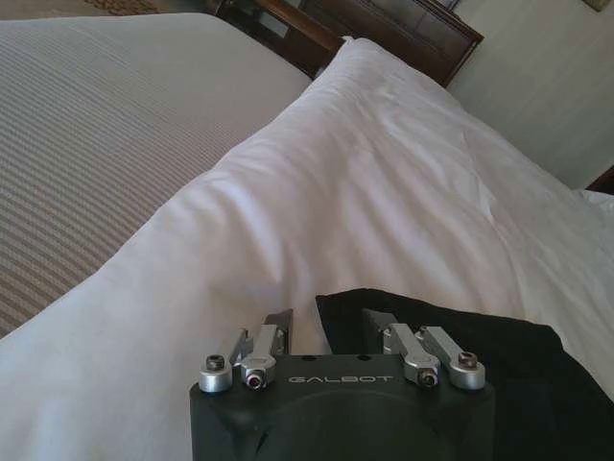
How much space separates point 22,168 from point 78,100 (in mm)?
182

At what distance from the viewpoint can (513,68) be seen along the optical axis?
2.88 m

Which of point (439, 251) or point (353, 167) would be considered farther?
point (353, 167)

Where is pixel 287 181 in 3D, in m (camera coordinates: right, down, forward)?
(-0.018, -0.045, 0.319)

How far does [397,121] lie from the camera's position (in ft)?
2.26

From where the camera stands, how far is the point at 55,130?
0.47 m

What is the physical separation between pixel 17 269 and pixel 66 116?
0.867 ft

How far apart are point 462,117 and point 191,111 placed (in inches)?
29.26

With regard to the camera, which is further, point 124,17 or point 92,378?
point 124,17

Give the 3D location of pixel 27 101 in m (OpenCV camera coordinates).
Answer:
(-0.361, -0.172, 0.481)

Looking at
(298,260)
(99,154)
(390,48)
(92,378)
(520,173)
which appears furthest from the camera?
(390,48)

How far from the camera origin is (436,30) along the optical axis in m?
2.46

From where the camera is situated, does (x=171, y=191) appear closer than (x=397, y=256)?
No

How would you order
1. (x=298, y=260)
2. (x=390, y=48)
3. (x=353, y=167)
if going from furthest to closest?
(x=390, y=48) → (x=353, y=167) → (x=298, y=260)

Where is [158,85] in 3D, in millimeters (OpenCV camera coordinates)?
(-275, -272, 687)

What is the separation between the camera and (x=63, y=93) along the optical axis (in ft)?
1.74

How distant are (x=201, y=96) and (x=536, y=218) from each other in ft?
2.19

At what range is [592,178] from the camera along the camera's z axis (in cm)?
314.6

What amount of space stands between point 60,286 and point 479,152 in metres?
0.77

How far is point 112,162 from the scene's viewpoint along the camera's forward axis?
1.576ft

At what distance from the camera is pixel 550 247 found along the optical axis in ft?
1.90

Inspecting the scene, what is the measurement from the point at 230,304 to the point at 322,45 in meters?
1.29

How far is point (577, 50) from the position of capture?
2738 mm
